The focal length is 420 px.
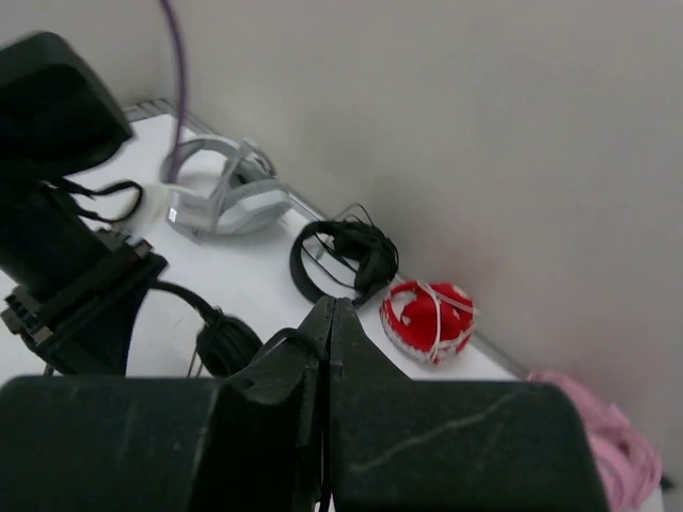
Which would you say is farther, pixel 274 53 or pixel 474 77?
pixel 274 53

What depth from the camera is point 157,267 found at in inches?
12.32

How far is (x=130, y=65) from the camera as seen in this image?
79.3cm

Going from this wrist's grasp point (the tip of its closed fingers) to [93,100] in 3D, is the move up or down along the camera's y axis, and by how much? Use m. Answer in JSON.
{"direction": "up", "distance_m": 0.108}

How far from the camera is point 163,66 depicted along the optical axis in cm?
85.4

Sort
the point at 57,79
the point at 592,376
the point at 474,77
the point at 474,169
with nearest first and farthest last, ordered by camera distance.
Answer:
the point at 57,79 → the point at 474,77 → the point at 474,169 → the point at 592,376

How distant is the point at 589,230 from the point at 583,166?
93 mm

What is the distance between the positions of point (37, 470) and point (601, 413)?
30.41 inches

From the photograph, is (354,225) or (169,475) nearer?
(169,475)

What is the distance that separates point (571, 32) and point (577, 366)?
1.653ft

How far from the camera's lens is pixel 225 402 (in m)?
0.036

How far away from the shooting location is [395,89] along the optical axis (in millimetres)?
637

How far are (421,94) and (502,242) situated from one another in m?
0.260

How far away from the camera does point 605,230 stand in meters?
0.576

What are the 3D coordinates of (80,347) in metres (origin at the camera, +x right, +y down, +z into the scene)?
(-0.184, 0.064, 0.283)

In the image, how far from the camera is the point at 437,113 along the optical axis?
62.1 cm

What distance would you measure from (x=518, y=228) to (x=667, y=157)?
20.3 centimetres

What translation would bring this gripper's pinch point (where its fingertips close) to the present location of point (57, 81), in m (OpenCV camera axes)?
(-0.156, -0.114, 0.080)

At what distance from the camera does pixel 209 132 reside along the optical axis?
0.861 metres

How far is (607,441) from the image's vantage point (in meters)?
0.595

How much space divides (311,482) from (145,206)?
0.287 meters

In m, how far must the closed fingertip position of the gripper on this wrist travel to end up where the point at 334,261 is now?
0.575

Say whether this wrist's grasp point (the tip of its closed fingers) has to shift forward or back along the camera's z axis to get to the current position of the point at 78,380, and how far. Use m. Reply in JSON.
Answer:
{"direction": "back", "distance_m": 0.115}

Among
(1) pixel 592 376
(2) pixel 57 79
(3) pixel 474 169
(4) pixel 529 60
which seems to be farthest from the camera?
(1) pixel 592 376

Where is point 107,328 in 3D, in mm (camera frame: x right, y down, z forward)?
(-175, 54, 298)

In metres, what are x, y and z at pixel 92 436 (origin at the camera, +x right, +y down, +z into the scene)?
(-0.019, 0.014, 0.031)
